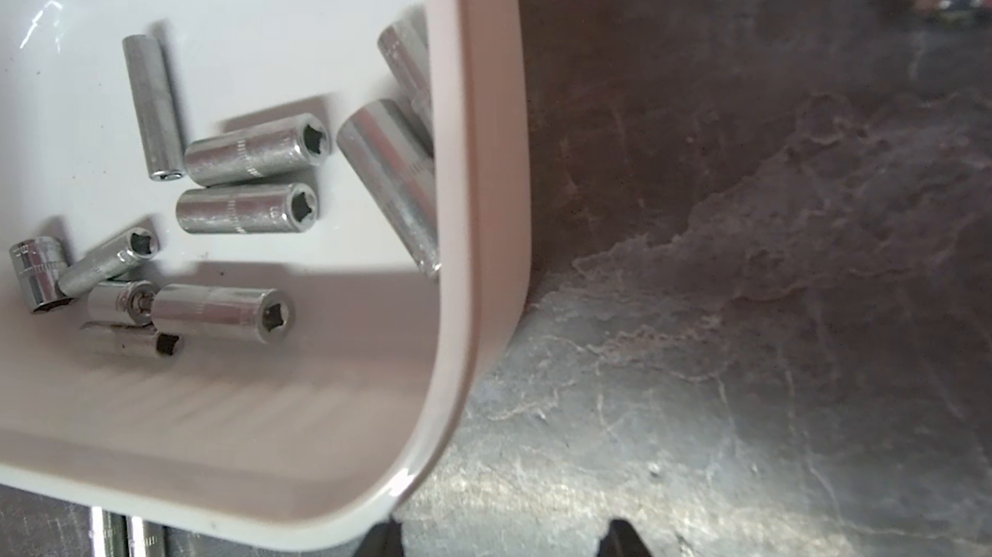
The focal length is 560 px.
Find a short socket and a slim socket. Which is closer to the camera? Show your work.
Short socket: pixel (37, 255), depth ≈ 22.8 cm
Slim socket: pixel (243, 207), depth ≈ 18.1 cm
Comparison: 18.1 < 22.8
Closer: slim socket
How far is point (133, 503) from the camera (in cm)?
12.8
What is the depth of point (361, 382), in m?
0.176
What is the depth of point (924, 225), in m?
0.119
